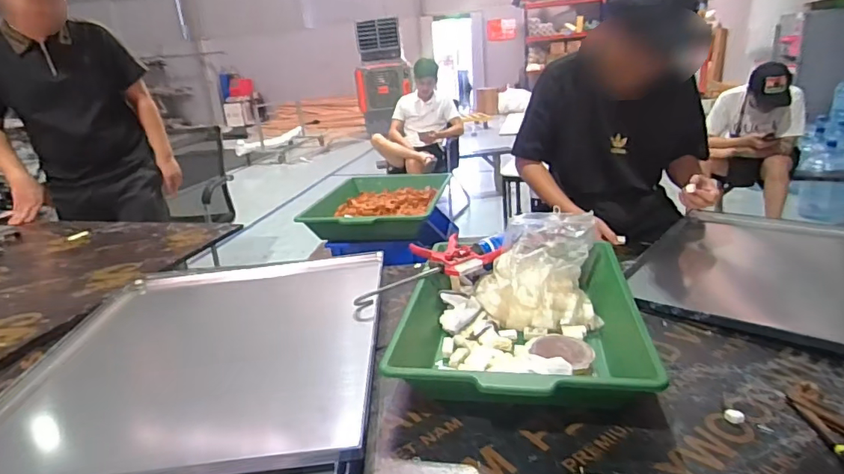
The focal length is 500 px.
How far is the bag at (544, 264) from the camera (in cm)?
95.7
